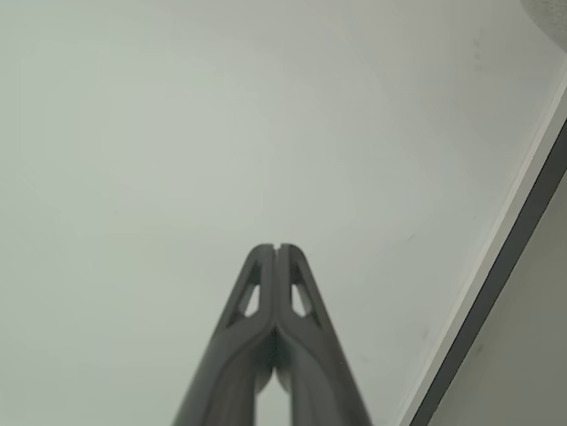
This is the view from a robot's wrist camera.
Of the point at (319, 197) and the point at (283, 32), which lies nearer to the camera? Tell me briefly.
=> Closer: the point at (283, 32)
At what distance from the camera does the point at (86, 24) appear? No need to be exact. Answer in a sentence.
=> It's 550 mm away.
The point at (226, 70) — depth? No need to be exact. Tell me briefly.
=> Estimated at 585 mm.
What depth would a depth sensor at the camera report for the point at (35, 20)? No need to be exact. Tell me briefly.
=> Estimated at 544 mm.
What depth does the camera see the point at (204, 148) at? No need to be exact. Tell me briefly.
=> Roughly 634 mm.
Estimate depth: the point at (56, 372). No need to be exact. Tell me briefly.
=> 823 mm, roughly.
